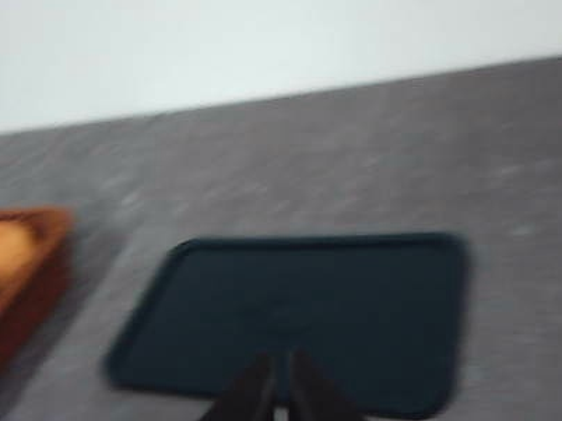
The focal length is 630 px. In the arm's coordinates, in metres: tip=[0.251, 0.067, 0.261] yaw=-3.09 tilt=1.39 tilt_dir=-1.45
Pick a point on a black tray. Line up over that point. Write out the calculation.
Black tray: at (295, 314)
Spot straight below the gripper: below the picture
Error right in the picture ≈ -0.064 m
Error up in the picture ≈ 0.275 m
Picture right, in the arm's axes = (cos(yaw), sin(yaw)) = (cos(-3.09), sin(-3.09)) = (-0.999, -0.052)
Picture up, in the arm's axes = (-sin(yaw), cos(yaw)) = (0.052, -0.999)
Move = error right * picture right + error up * picture up = -0.064 * (-0.999, -0.052) + 0.275 * (0.052, -0.999) = (0.078, -0.271) m
Goal = tip + move = (0.251, 0.067) + (0.078, -0.271) = (0.329, -0.204) m
Distance to move = sqrt(0.078^2 + (-0.271)^2) = 0.282 m
Already lined up (within 0.02 m)? 0.282 >= 0.02, so no
